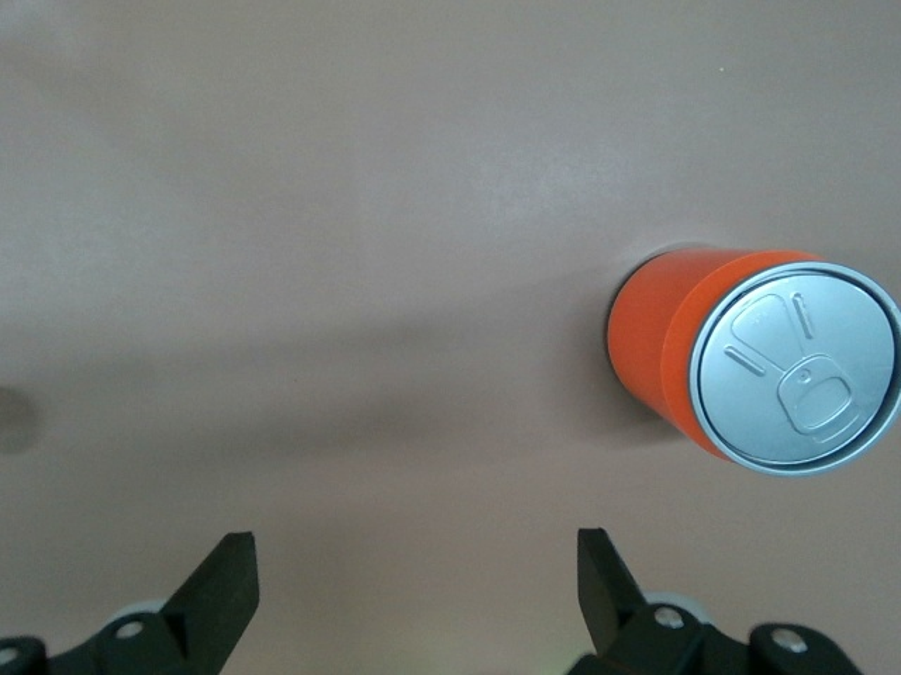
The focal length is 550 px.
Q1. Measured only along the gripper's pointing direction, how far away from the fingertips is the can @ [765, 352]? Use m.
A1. 0.24 m along the approach axis.

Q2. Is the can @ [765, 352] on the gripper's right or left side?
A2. It's right for the can @ [765, 352].

